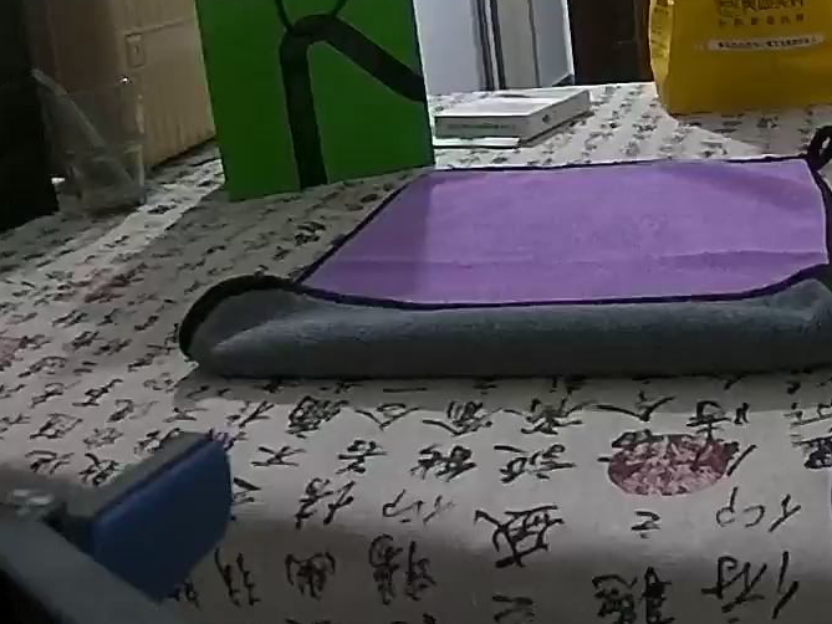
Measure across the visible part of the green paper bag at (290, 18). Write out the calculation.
Actual size: about 16.9 cm
Opposite edges: (200, 31), (412, 2)
Size in the image = sqrt((412 - 200)^2 + (31 - 2)^2) = 214 px
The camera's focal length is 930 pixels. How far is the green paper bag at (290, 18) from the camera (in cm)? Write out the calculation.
Distance = focal length * actual size / size in the image = 930 * 16.9 / 214 = 73.4 cm
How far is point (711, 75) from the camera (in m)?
0.82
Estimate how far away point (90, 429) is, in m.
0.36
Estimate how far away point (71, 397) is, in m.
0.39
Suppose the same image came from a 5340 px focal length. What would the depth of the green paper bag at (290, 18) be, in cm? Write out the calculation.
Distance = focal length * actual size / size in the image = 5340 * 16.9 / 214 = 421.7 cm
